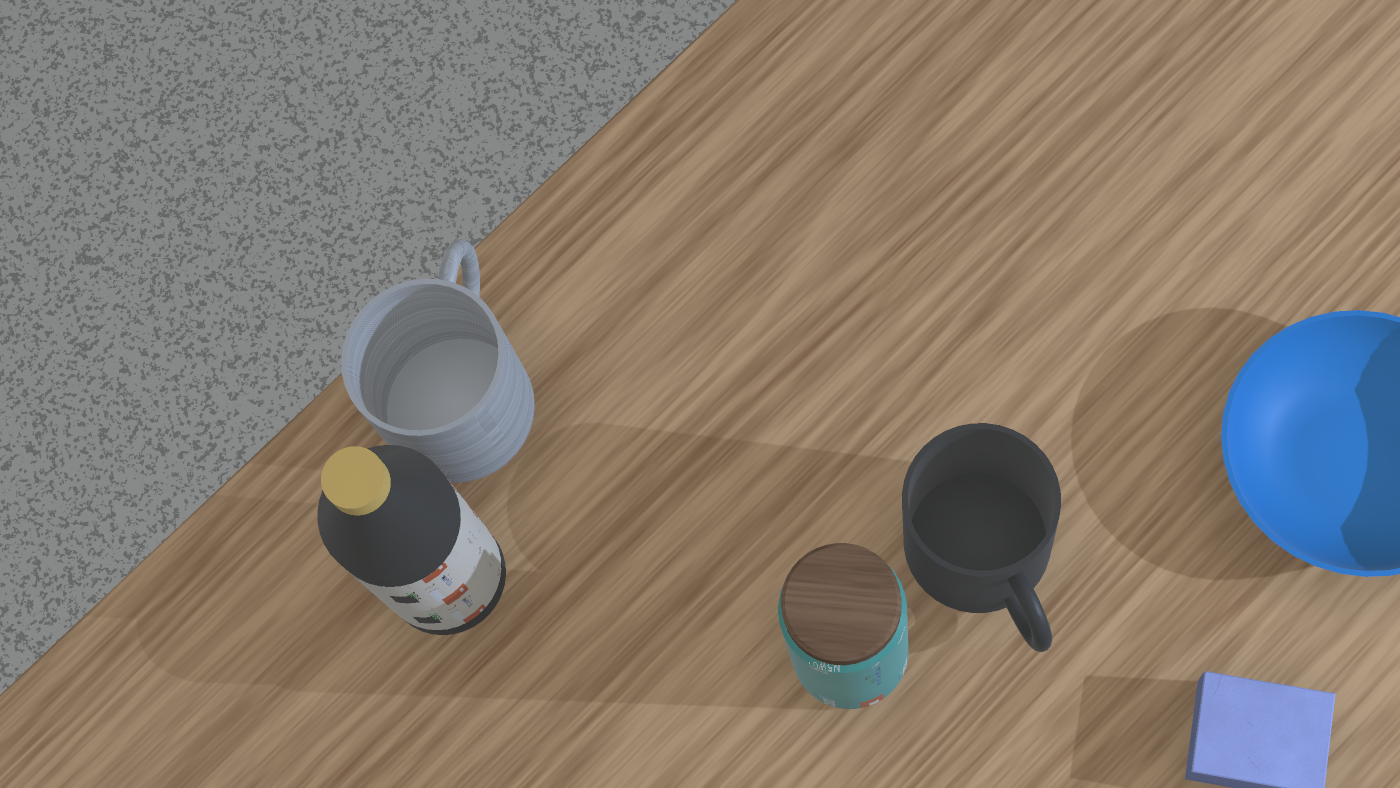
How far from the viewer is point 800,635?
1.062 meters

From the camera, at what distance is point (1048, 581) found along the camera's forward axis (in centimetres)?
119.5

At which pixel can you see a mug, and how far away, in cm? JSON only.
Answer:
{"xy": [983, 523], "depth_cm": 120.4}

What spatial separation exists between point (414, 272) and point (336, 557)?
3.230 feet

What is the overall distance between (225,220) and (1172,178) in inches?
42.87

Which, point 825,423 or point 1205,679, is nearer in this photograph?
point 1205,679

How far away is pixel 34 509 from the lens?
2.012 metres

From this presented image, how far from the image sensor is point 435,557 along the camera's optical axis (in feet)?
3.564

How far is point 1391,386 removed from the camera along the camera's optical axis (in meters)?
1.200

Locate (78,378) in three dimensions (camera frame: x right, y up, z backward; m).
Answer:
(-0.574, 0.014, -2.046)

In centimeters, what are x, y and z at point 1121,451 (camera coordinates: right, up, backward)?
(23.1, -3.1, -121.3)

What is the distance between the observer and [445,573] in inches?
43.88

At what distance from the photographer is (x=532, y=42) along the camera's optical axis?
2102 millimetres

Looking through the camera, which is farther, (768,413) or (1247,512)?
(768,413)

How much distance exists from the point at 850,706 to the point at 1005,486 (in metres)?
0.149

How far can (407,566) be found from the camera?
107.7 cm

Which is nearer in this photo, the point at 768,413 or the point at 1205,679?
the point at 1205,679

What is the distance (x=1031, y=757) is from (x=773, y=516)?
19.0 cm

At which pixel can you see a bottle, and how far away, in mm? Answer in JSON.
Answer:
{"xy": [410, 538], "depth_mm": 1067}
